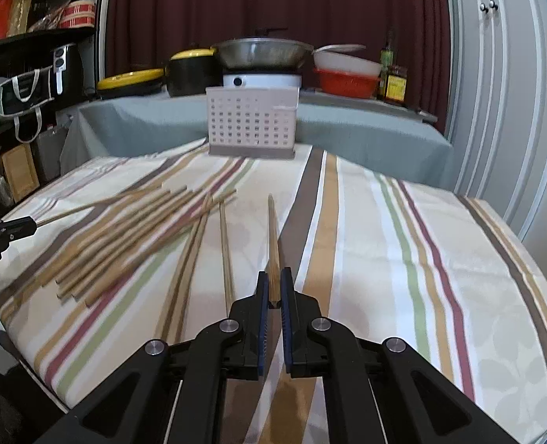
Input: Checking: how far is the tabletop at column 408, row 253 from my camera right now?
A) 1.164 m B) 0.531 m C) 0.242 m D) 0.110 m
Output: C) 0.242 m
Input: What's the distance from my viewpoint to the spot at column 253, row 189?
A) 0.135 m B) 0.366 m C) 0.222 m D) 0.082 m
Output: B) 0.366 m
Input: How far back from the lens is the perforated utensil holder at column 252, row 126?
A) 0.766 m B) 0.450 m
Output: B) 0.450 m
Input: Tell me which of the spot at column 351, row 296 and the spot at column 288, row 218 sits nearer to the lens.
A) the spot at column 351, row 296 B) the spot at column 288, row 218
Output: A) the spot at column 351, row 296
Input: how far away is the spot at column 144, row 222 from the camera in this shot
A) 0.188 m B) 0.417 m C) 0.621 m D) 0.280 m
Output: D) 0.280 m
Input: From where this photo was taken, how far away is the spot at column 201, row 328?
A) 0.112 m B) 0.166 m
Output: B) 0.166 m
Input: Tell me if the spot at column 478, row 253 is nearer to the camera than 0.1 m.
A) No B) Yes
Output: A) No
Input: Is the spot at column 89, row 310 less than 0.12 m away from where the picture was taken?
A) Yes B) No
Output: B) No
